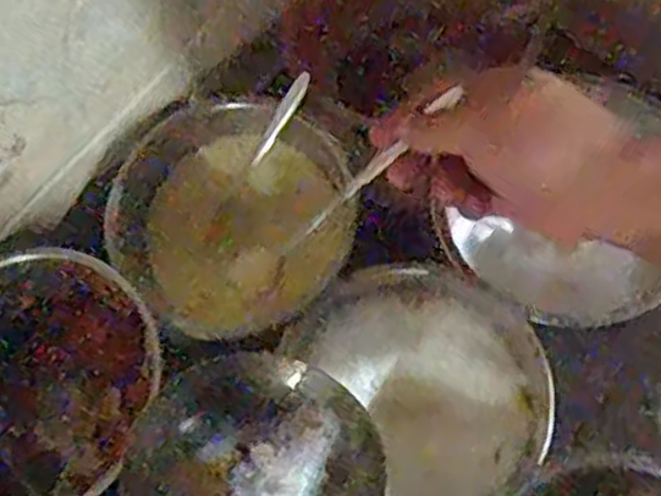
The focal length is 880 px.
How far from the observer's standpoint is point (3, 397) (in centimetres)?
50.1

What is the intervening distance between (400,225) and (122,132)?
18.4cm

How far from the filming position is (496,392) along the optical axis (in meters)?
0.52

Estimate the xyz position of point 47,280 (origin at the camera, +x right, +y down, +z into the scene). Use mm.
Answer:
(-167, 19, 513)

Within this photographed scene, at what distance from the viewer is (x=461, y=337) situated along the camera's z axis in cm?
52.3

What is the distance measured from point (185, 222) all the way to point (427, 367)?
0.18 metres

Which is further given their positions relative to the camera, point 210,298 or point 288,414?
point 210,298

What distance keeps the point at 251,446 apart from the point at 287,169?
19.8 centimetres

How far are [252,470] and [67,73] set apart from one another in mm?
240

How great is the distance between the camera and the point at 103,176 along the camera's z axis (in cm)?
54.8

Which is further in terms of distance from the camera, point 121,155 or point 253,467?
point 121,155

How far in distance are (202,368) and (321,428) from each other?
7.9 centimetres

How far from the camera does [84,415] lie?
496 millimetres

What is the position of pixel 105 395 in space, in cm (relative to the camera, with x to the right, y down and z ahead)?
(-12.9, 8.5, 50.0)

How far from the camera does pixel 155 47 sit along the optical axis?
1.776 ft

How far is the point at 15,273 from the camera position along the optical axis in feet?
1.69

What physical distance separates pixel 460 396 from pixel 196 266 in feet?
0.59

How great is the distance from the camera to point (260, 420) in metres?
0.48

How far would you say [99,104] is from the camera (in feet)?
1.71

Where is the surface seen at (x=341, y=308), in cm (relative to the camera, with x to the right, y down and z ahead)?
(0.7, 3.6, 52.8)

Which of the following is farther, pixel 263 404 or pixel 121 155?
pixel 121 155
